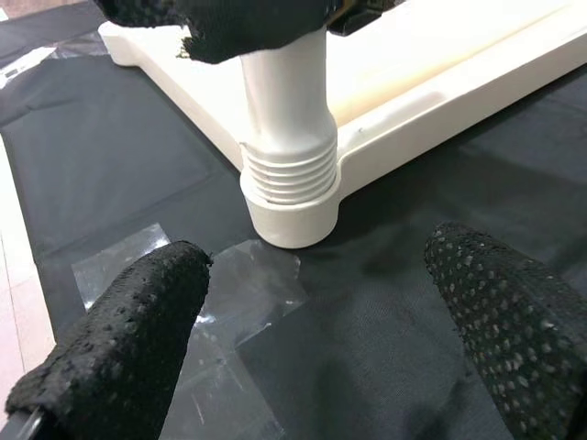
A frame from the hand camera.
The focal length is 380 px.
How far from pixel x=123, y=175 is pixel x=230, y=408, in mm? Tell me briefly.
Approximately 204 millimeters.
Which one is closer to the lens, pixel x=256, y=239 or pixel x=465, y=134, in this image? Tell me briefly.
I'd say pixel x=256, y=239.
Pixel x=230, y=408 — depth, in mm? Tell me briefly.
189 millimeters from the camera.
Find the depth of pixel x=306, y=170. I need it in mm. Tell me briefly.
It's roughly 187 millimeters from the lens.
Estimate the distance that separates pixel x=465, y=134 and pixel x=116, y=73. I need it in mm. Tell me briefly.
That's roughly 365 millimeters.
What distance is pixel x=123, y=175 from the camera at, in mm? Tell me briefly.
303 millimeters.
